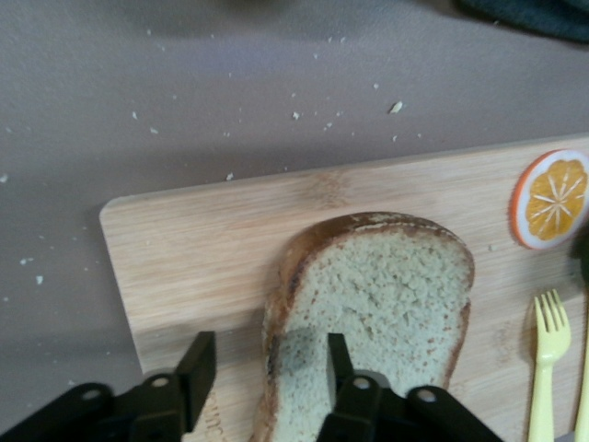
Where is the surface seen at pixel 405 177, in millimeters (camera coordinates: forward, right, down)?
(176, 54, -22)

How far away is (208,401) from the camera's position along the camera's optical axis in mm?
181

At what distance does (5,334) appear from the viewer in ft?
0.516

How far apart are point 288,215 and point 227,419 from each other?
0.376 feet

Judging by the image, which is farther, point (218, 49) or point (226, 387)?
point (226, 387)

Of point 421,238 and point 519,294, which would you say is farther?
point 519,294

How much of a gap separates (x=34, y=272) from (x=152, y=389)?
8.7 centimetres

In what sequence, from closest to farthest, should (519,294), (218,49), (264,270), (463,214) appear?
1. (218,49)
2. (264,270)
3. (463,214)
4. (519,294)

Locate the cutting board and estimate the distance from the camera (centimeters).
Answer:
(203,250), 15.8 centimeters

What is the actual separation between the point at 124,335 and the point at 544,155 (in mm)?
239

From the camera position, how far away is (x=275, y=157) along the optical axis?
169 millimetres

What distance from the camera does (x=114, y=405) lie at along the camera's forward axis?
4.32 inches

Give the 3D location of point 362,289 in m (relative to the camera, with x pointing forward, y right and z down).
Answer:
(0.165, 0.030, 0.031)

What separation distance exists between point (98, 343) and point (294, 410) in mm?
101

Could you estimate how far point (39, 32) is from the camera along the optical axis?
0.431 ft

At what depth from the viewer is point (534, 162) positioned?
0.630ft

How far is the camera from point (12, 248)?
149 millimetres

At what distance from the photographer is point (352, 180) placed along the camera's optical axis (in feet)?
0.555
